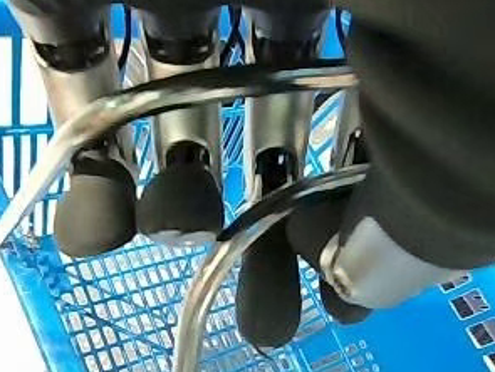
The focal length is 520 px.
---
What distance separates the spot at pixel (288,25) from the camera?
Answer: approximately 114 mm
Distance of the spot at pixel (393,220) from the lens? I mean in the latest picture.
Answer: approximately 82 mm
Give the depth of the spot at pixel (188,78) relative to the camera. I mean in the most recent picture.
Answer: approximately 111 mm
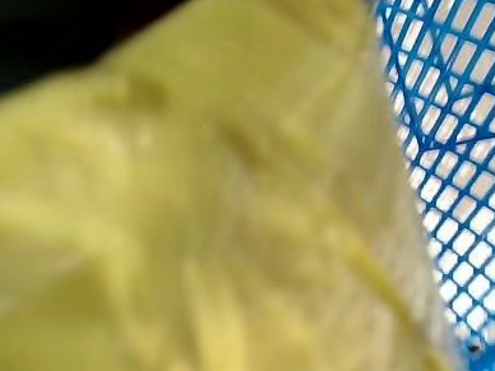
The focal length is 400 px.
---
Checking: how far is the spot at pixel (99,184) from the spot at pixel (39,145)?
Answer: approximately 20 mm
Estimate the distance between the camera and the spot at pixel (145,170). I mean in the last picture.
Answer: approximately 88 mm
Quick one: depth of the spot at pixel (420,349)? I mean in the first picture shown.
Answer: approximately 398 mm
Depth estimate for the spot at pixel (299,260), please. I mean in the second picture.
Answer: approximately 93 mm
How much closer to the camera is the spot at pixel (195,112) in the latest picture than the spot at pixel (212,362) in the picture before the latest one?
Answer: 326 mm
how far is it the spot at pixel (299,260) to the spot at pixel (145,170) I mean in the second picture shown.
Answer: approximately 40 mm
